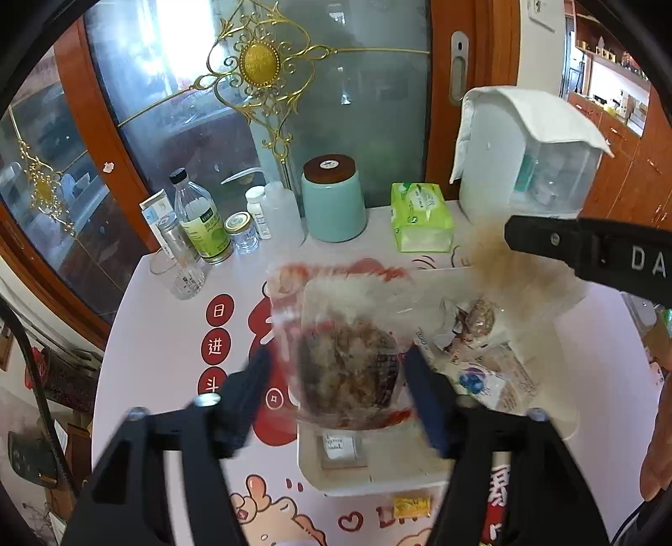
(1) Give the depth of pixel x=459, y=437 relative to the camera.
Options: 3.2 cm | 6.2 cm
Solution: 6.2 cm
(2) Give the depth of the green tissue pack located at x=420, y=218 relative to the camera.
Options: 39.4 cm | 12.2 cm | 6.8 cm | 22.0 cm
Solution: 39.4 cm
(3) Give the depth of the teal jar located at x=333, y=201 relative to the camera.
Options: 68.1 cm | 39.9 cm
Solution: 39.9 cm
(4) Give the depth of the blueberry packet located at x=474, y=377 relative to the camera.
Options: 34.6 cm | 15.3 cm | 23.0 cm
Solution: 23.0 cm
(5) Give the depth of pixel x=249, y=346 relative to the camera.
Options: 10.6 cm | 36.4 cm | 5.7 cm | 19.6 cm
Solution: 36.4 cm
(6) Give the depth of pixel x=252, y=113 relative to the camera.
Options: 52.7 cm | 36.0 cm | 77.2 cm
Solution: 36.0 cm
